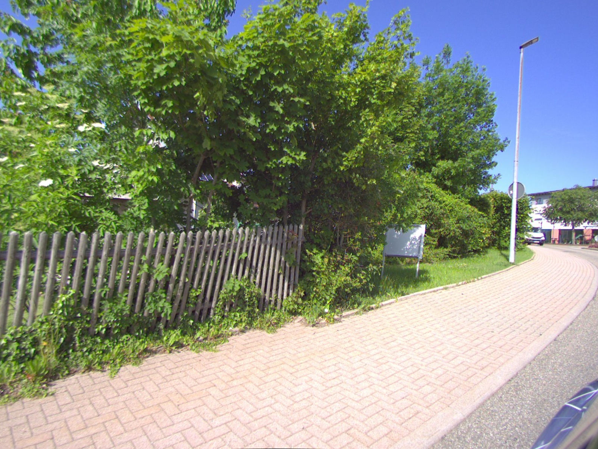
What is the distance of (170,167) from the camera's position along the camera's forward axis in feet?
12.6

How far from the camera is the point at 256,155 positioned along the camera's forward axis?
453 cm

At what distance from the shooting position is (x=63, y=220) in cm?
358

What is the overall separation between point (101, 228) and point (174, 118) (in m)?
1.41

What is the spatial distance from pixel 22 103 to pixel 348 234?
478cm

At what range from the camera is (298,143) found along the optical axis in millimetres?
5393

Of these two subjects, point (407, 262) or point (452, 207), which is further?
point (452, 207)

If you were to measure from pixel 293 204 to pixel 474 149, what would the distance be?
1046 centimetres

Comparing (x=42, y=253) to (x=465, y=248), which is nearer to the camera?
(x=42, y=253)

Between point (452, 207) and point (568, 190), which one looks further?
point (568, 190)

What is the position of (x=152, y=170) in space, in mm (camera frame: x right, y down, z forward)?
(-1508, -529, 3727)

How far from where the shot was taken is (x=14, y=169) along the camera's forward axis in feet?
12.1

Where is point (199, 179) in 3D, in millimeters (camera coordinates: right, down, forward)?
(-1298, -561, 4765)

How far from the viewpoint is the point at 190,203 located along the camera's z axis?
176 inches

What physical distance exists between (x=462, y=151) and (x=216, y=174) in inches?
514

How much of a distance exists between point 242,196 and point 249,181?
3.74 feet

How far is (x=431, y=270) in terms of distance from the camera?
9.77 m

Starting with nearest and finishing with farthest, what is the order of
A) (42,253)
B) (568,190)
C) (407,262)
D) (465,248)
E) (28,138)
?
(42,253) → (28,138) → (407,262) → (465,248) → (568,190)

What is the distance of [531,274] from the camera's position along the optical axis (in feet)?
35.1

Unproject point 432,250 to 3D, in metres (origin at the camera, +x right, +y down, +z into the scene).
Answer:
(4.52, 0.83, 12.85)

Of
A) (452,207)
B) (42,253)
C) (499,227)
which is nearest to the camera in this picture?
(42,253)

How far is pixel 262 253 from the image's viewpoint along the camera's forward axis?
473 cm

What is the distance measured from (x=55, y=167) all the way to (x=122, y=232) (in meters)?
1.01
